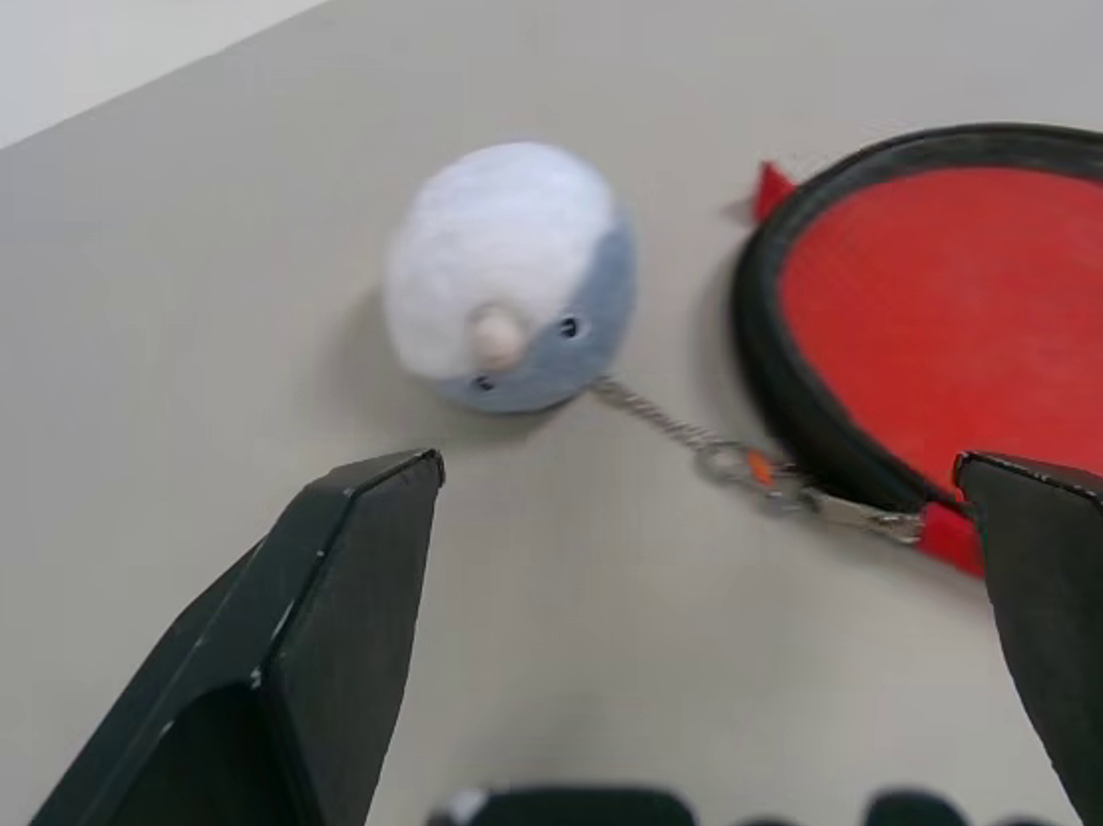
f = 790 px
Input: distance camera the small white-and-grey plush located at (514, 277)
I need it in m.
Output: approximately 0.200 m
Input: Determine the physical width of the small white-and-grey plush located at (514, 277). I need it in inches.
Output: approximately 2.7 in
